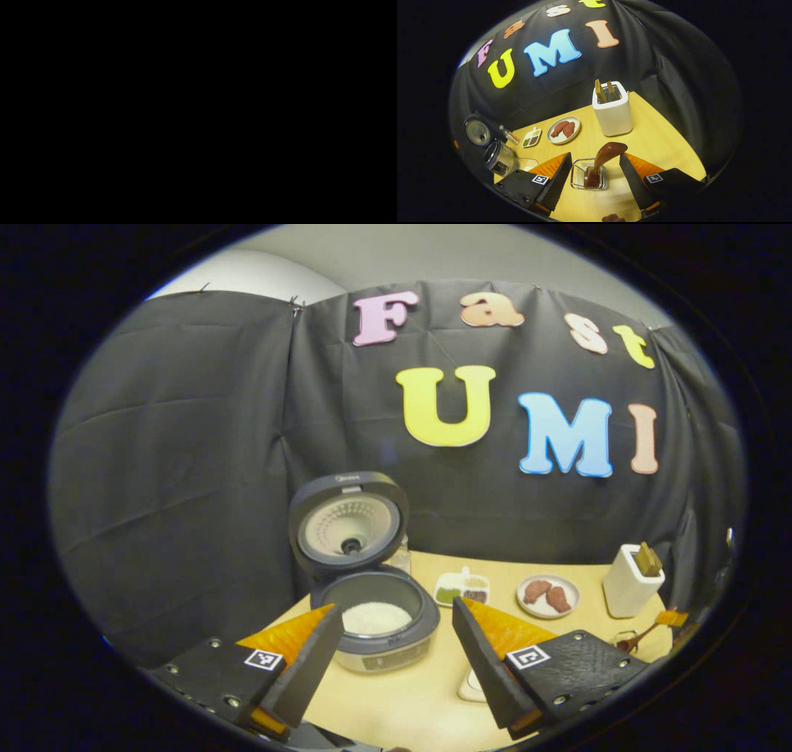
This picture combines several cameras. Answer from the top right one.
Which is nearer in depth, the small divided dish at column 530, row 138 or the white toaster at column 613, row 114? the white toaster
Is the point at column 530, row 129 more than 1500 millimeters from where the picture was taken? no
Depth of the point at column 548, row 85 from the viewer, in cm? 60.1 centimeters
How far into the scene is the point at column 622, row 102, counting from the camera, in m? 0.270 meters
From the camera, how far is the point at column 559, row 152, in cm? 37.1 centimeters
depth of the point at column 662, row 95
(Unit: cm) 67.9 centimeters
